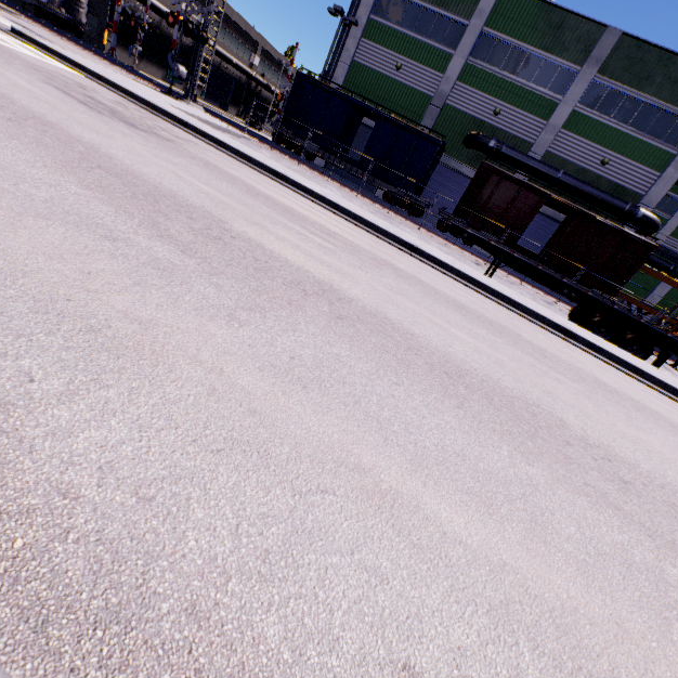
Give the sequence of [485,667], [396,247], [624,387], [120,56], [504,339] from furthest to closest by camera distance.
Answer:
[120,56]
[396,247]
[624,387]
[504,339]
[485,667]

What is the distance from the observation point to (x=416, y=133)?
73.5ft

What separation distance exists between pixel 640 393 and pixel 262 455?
9.56 metres

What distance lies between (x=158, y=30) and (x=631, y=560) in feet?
174

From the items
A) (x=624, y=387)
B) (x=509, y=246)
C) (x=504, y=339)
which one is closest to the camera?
(x=504, y=339)

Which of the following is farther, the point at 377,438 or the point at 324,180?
the point at 324,180

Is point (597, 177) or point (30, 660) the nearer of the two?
point (30, 660)

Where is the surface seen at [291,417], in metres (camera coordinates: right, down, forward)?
(-0.28, 0.47, 2.05)

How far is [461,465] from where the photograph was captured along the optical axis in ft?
7.92

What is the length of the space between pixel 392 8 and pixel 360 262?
1164 inches

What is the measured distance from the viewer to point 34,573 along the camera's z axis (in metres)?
1.00

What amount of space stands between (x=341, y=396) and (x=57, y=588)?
1.73m

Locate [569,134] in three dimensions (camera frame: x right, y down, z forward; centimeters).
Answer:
(1575, -1397, 2400)

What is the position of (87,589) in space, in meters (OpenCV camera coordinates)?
(-0.75, 0.75, 1.02)

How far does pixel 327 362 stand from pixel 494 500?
1.50 metres

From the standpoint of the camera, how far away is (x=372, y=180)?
2430 cm

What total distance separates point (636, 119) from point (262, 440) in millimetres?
32327

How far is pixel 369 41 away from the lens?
26.3 metres

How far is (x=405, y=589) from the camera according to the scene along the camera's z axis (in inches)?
57.5

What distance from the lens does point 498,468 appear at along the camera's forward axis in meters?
2.59

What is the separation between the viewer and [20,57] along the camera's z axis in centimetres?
931

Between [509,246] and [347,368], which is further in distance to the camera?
[509,246]

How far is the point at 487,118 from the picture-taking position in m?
25.3
